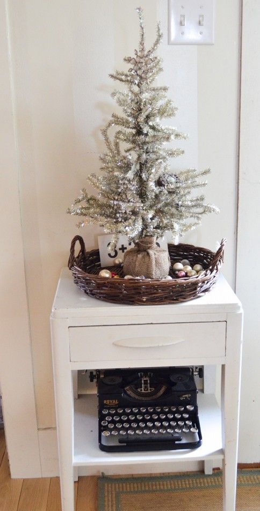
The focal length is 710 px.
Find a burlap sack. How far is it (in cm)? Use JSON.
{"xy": [146, 259], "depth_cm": 197.6}
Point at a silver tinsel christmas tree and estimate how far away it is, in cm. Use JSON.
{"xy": [143, 162], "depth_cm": 195.4}
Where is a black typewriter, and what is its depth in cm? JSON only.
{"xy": [147, 409], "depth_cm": 212.8}
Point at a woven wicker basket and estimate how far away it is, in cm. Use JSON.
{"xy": [146, 286], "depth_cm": 188.2}
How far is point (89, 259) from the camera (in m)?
2.196
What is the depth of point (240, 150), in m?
2.230
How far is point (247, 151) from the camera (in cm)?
223.2
